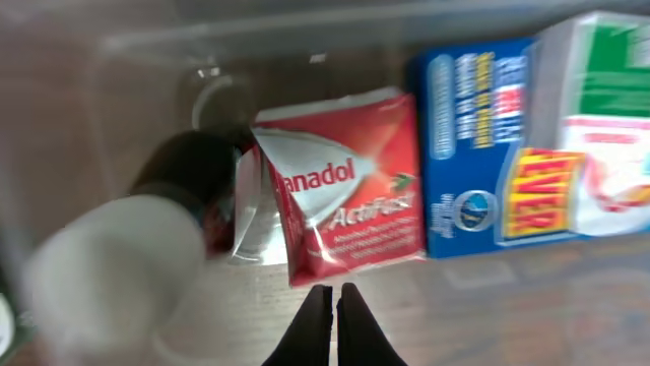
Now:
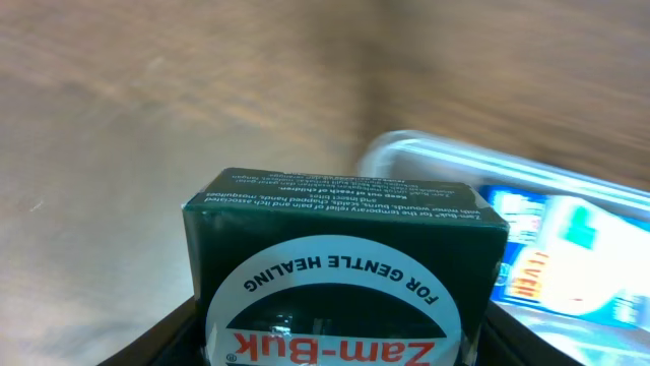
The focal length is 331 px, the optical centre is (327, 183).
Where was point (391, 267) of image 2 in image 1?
moved
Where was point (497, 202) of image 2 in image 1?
[429, 88]
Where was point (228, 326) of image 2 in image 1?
moved
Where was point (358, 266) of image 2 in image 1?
moved
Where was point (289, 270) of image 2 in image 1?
moved
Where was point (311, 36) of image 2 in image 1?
out of view
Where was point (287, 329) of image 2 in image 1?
moved
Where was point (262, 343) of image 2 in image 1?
moved
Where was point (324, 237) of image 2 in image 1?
moved
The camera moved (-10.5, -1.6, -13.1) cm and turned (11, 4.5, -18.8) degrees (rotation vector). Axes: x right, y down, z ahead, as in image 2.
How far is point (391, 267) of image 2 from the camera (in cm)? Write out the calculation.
Match in image 1: it moved, so can't triangulate
Estimated depth: about 6.2 cm
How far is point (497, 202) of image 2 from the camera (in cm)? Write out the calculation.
Match in image 1: (429, 88)
Lens distortion: small
Without the rotation = (429, 88) rotated by (-11, -4.5, 18.8) degrees = (413, 186)
Shift in x = 413 - 497 = -84 px
Pixels from centre = 413 - 327 = 86 px
Depth = (focal length * move right - pixels from centre * move ahead) / shift = (331 * (-10.5) - 86 * (-13.1)) / (-84) = (-3475.5 - (-1126.6)) / (-84) = -2348.9 / (-84) = 28.0 cm
